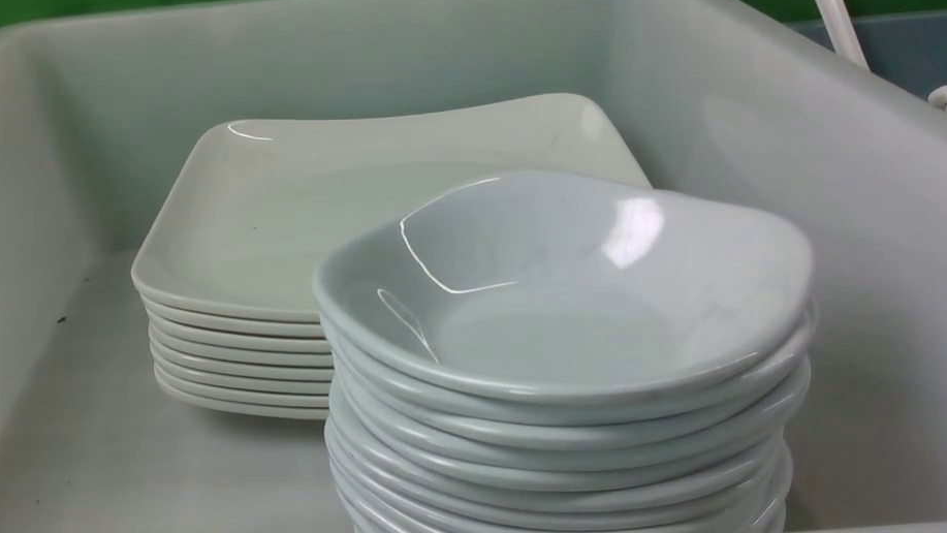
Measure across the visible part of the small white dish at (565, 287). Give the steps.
Actual span: about 13.1 cm
Edge pixels: (319, 267), (804, 311)
Span in pixels = sqrt((804 - 319)^2 + (311 - 267)^2) = 487 px
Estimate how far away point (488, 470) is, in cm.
22.3
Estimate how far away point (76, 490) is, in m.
0.405
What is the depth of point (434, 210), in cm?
31.1
